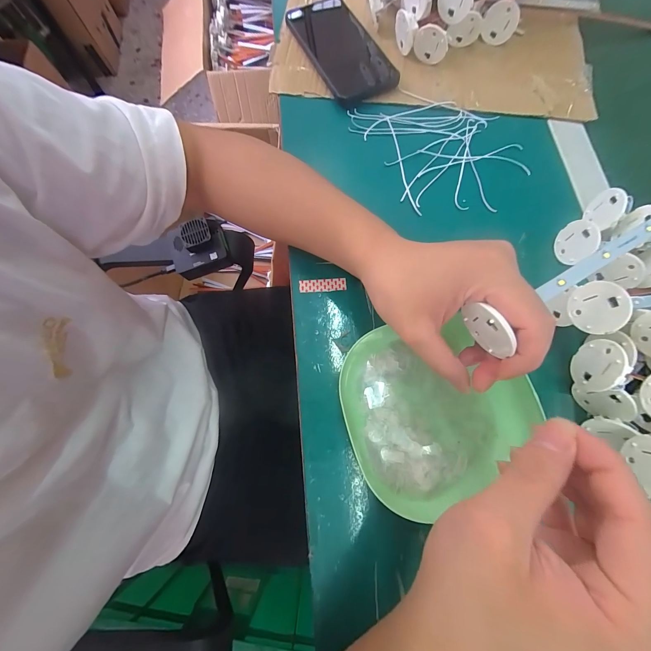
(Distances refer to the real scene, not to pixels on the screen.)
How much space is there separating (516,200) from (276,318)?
388mm

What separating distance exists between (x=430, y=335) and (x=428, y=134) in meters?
0.268

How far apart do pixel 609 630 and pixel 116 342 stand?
1.264 feet

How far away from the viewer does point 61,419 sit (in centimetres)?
24.0

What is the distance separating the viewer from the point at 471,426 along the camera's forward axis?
242 millimetres

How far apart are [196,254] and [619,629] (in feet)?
1.597

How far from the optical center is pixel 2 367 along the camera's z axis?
0.195 meters

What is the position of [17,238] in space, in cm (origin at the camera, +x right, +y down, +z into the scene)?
(-20.6, -5.8, 19.8)

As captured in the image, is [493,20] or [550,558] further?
[493,20]

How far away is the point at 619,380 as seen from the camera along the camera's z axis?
7.92 inches

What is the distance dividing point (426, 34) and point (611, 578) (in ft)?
1.539

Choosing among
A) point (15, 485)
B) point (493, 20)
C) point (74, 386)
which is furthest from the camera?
point (493, 20)

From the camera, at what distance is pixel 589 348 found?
224 mm

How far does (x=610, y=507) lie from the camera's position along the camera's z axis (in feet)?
0.386

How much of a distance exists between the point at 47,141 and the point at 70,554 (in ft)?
1.004

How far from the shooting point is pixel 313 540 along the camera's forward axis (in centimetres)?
22.4

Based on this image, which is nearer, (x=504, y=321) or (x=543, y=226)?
(x=504, y=321)

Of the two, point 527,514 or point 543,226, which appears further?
point 543,226

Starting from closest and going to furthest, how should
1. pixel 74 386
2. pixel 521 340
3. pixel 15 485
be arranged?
pixel 521 340
pixel 15 485
pixel 74 386

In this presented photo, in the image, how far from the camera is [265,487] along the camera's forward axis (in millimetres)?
509

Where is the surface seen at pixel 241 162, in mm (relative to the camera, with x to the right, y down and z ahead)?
(-73, -142, 255)

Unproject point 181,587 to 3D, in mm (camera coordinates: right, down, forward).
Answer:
(-311, 564, 646)

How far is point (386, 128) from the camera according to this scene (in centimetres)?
32.7
